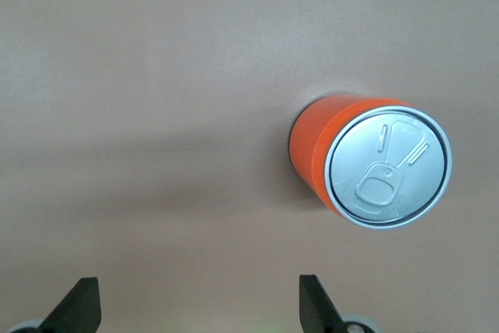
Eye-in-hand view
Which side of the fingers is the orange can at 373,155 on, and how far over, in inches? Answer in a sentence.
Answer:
Seen from the wrist camera, the orange can at 373,155 is offset from the fingertips by 8.8 inches right.
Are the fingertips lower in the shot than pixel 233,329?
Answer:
No.
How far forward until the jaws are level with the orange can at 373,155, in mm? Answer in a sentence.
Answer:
The gripper's remaining advance to be level with the orange can at 373,155 is 307 millimeters.
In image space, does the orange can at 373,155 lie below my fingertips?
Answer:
No.
